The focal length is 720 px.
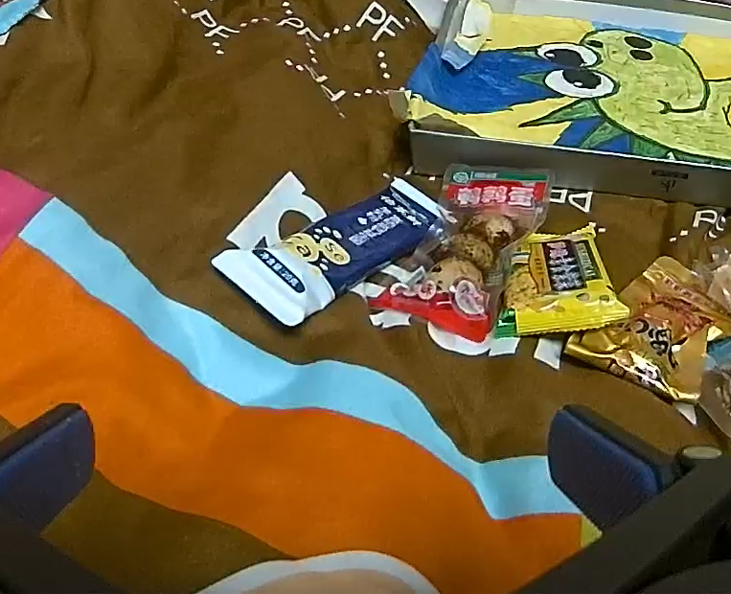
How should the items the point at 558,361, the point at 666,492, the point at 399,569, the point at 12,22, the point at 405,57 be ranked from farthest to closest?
1. the point at 405,57
2. the point at 12,22
3. the point at 558,361
4. the point at 399,569
5. the point at 666,492

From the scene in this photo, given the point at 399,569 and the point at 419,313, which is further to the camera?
the point at 419,313

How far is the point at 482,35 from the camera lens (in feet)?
1.87

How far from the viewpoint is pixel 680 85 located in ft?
1.70

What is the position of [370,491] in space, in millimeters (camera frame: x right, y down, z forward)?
(2, 65, 231)

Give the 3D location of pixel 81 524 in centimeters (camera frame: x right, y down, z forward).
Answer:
(-9.0, 7.5, 20.9)

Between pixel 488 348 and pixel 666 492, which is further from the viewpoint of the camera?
pixel 488 348

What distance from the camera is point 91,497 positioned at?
217 millimetres

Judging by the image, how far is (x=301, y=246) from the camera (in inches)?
12.68

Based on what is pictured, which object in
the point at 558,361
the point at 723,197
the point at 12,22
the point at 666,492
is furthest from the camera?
the point at 723,197

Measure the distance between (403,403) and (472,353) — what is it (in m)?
0.06

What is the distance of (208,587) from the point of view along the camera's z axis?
195 mm

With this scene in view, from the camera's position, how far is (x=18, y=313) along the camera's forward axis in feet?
0.84

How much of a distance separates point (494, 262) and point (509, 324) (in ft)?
0.19

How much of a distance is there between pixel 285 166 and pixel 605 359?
0.19 meters

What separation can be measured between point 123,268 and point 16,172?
7.3 centimetres

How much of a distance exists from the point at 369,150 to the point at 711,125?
0.26m

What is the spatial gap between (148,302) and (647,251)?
29.1cm

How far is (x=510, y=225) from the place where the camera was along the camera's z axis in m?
0.39

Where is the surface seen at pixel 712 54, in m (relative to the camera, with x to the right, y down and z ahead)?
(0.313, -0.209, 0.552)

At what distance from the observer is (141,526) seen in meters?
0.21

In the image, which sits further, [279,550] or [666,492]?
[279,550]

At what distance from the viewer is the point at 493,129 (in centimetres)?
49.4
